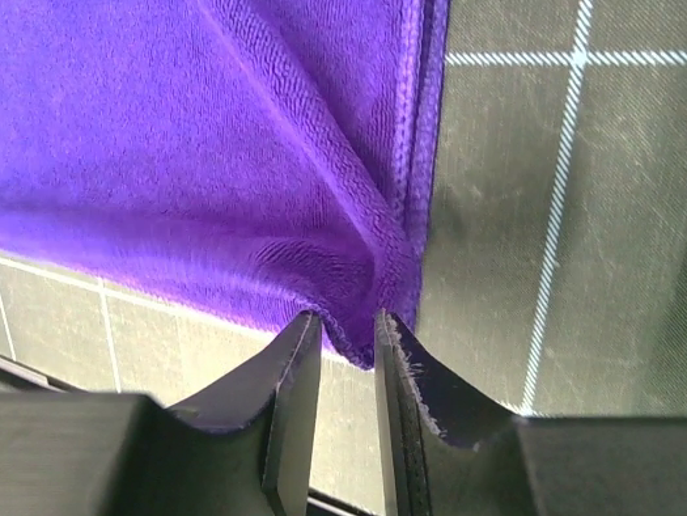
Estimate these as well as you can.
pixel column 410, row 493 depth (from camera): 6.9 cm
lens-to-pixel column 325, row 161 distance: 15.4 cm
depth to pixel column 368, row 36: 15.0 cm
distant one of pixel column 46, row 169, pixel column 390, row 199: pixel column 46, row 169
